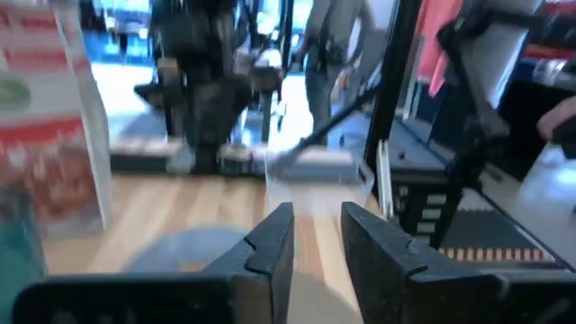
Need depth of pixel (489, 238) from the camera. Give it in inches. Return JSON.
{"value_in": 73.0}
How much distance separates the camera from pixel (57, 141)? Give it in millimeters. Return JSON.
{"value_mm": 397}
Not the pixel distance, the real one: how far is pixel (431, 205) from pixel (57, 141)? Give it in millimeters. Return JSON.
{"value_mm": 733}
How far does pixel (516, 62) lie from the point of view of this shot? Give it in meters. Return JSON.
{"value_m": 2.119}
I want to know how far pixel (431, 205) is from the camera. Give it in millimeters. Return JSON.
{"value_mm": 693}
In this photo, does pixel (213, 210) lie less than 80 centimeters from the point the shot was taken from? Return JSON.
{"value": true}
